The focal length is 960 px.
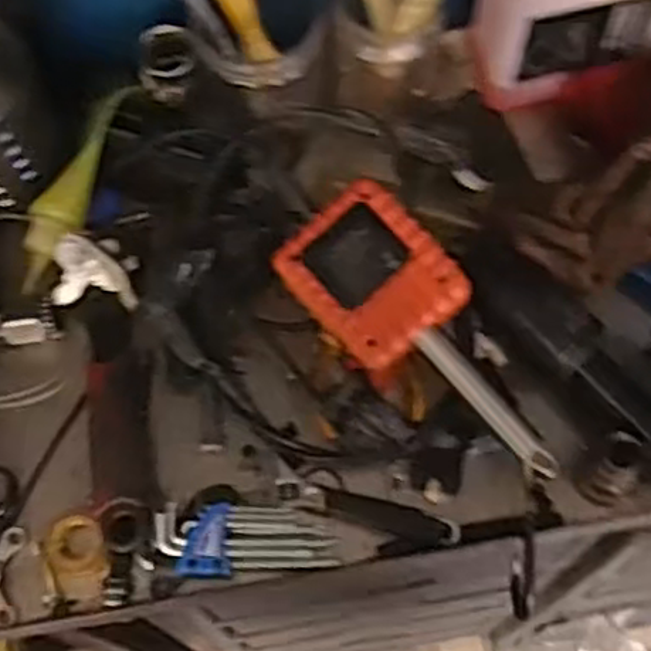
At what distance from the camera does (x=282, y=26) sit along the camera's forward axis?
684mm

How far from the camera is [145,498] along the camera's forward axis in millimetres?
624

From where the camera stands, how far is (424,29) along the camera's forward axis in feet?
2.147

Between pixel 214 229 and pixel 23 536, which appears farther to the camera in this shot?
pixel 214 229

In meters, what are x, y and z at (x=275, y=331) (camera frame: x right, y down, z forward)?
(-0.035, 0.005, 0.671)

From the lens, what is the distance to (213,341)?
68.3 cm

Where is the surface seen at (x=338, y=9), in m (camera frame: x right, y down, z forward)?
(0.008, -0.213, 0.668)

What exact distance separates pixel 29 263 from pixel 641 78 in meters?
0.450

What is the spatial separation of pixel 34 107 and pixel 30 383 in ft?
0.640

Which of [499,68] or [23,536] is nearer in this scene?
[23,536]

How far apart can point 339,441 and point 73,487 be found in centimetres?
18.6

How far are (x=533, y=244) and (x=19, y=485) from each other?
383mm

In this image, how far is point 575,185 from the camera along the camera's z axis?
0.685m

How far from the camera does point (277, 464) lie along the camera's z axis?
638 mm

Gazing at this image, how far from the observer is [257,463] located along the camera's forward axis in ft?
2.132

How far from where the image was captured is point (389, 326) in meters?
0.634

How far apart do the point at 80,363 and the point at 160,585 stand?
0.177 metres

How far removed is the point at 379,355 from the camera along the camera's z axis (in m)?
0.633

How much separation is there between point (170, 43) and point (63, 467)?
1.015 feet

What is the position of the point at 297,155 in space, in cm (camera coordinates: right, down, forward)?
(-2.2, -13.1, 76.0)
